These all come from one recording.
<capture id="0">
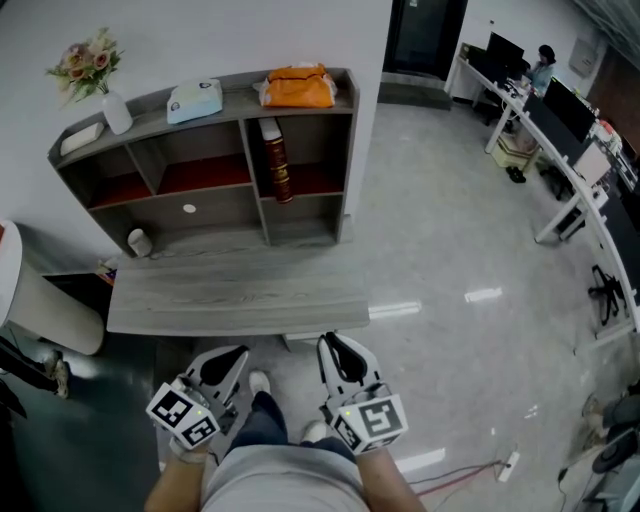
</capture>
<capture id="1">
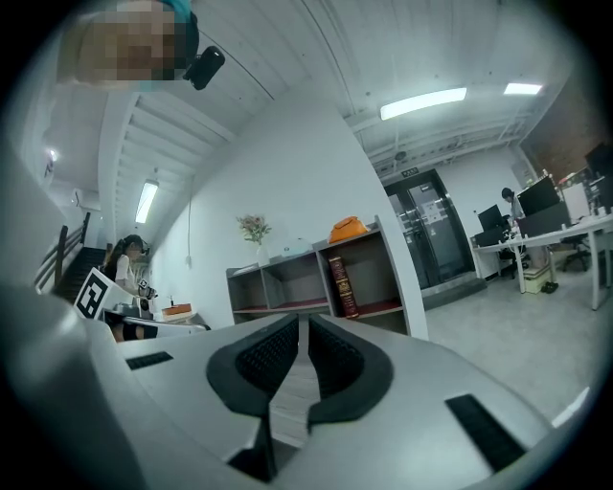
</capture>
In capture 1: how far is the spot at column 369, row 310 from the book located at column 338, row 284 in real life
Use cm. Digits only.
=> 15.9
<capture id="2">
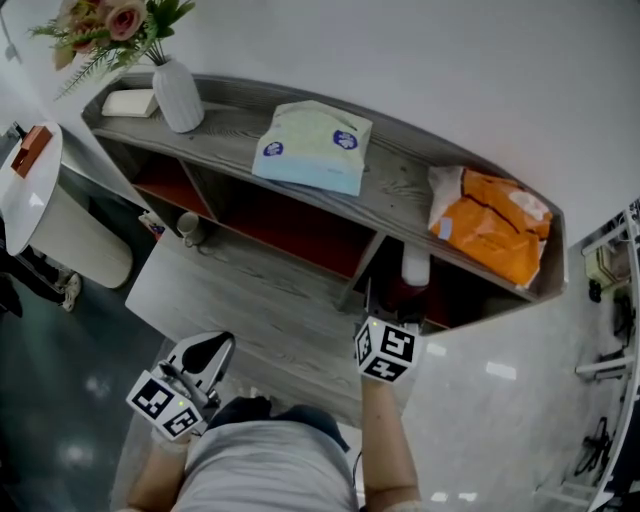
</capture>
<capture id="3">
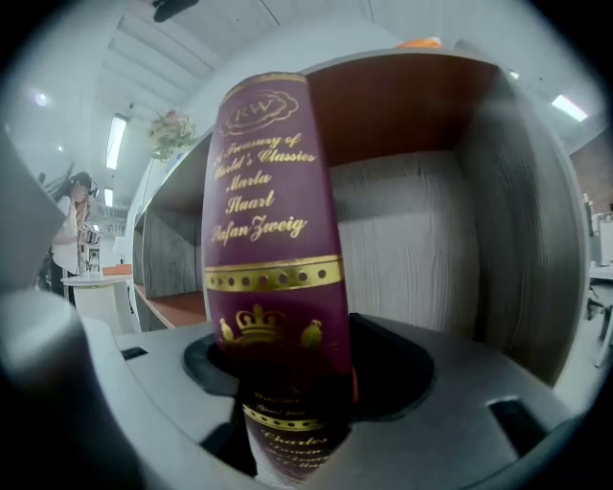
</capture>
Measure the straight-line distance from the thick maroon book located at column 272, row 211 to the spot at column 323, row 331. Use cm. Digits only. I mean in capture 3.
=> 6.9
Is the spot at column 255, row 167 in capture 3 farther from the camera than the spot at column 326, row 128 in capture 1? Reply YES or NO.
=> NO
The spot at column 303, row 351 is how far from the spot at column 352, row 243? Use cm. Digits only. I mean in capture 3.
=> 13.9
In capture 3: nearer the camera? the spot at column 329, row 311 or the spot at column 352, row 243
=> spot at column 329, row 311
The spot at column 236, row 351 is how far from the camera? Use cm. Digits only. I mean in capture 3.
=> 6.9
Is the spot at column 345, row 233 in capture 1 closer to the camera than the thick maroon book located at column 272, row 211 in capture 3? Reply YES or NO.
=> NO
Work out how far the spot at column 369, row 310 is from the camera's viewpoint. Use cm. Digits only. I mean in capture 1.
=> 48.6
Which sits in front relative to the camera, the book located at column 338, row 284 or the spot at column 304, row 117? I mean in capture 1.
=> book located at column 338, row 284
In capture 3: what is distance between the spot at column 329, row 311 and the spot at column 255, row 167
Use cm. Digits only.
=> 8.7
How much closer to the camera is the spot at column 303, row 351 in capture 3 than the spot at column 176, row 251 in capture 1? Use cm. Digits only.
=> 167.0
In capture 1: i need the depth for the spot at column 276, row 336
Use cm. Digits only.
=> 7.7
